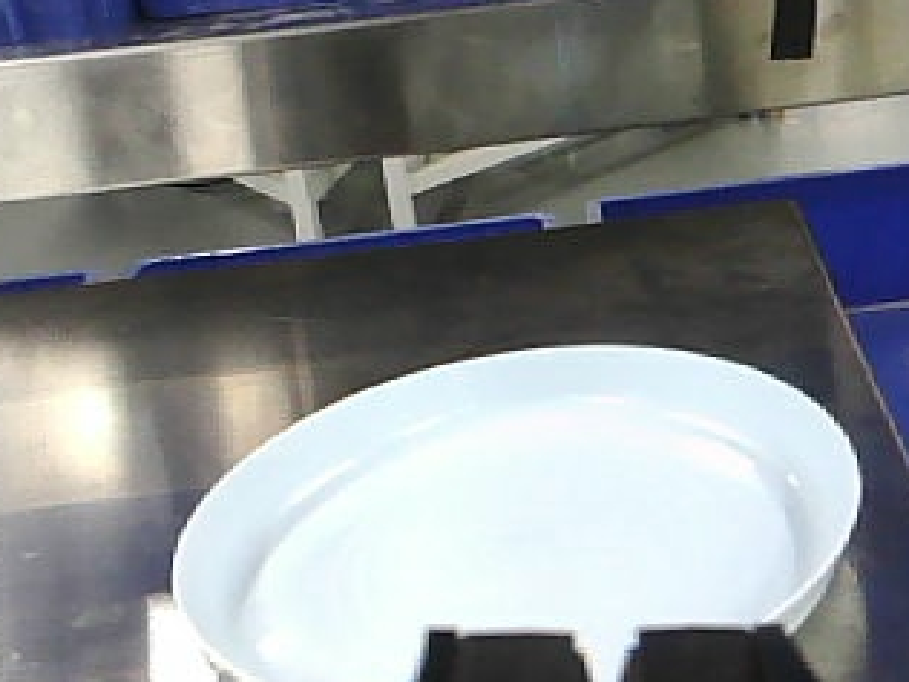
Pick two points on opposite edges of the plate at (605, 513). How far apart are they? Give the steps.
Physical size ≈ 18.0 cm
Edges: (180, 605), (854, 460)
Apparent size = √((854 − 180)² + (605 − 460)²) = 689 px
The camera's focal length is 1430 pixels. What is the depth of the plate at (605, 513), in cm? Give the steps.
Distance from the camera = focal length × physical size / apparent size = 1430 × 18.0 / 689 = 37.4 cm
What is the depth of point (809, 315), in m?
0.531
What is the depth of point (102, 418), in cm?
51.3
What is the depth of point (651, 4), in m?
0.557
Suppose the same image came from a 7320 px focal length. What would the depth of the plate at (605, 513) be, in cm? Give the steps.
Distance from the camera = focal length × physical size / apparent size = 7320 × 18.0 / 689 = 191.2 cm
